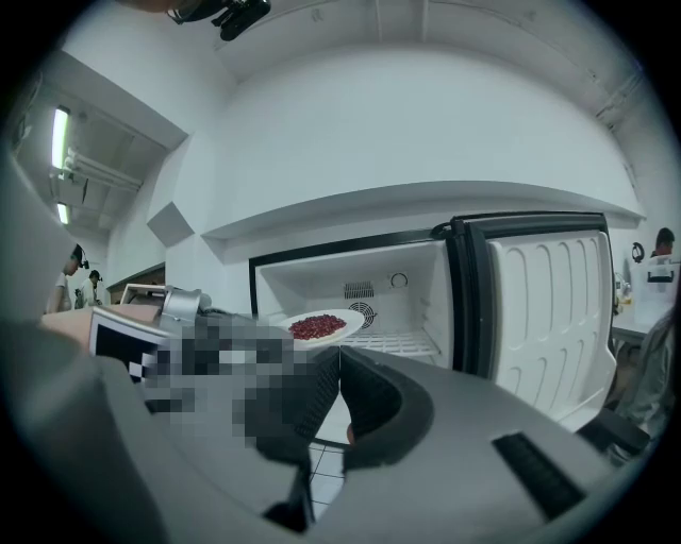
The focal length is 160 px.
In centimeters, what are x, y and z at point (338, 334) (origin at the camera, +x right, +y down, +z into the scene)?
(-0.3, 8.5, 20.4)

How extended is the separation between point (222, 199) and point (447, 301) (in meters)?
0.916

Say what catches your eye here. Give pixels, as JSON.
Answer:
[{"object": "plate", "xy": [344, 317]}]

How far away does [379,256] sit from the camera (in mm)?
281

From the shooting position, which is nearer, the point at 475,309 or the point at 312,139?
the point at 475,309

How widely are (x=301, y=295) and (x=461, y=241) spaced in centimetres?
42.2

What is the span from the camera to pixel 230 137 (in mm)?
665

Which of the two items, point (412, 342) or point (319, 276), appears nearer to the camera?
point (412, 342)

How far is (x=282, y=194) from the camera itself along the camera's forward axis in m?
0.557

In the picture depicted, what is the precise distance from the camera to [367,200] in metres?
0.572

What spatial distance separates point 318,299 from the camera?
496mm

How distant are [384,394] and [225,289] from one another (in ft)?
3.163

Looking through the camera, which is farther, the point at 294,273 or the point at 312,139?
the point at 312,139

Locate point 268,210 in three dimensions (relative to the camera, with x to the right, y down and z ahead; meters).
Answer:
(-0.279, -0.229, 0.567)

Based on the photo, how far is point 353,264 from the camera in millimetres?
328

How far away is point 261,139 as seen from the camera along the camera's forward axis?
1.995ft

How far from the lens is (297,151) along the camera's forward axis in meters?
0.559

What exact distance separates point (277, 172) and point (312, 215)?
0.230 metres
